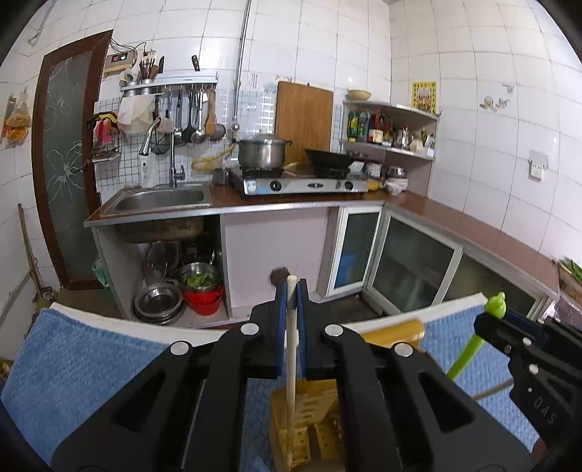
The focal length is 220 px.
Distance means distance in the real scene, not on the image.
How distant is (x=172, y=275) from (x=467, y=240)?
1.497m

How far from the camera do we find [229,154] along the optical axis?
1.293 metres

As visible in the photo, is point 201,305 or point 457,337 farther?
point 201,305

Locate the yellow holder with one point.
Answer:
(309,428)

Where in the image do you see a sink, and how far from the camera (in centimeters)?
[160,200], 89.7 centimeters

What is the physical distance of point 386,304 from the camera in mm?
1264

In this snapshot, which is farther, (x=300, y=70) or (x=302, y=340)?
(x=300, y=70)

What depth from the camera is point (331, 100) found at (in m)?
1.417

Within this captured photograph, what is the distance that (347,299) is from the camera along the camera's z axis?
4.861 ft

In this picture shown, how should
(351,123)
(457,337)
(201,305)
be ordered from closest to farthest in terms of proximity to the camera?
1. (457,337)
2. (201,305)
3. (351,123)

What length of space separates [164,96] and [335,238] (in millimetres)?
1285

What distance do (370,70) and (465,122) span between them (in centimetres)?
89.5

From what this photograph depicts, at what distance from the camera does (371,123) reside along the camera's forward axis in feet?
4.612

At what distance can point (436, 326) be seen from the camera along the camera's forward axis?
13.42 inches

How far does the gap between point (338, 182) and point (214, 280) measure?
2.714 ft

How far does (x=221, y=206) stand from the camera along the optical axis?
2.854 feet

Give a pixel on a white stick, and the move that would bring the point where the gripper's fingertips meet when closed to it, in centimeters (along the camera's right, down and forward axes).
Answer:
(291, 338), offset (0.1, 2.3, -1.9)

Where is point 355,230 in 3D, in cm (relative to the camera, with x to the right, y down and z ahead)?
(35.9, -0.5, 121.5)

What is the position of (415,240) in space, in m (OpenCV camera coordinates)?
(0.657, 0.045, 1.056)

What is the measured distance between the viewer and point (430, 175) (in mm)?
1418
